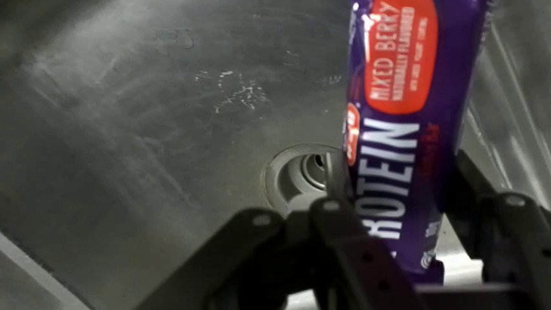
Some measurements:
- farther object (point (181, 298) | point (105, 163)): point (105, 163)
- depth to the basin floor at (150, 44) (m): 0.393
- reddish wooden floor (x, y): not visible
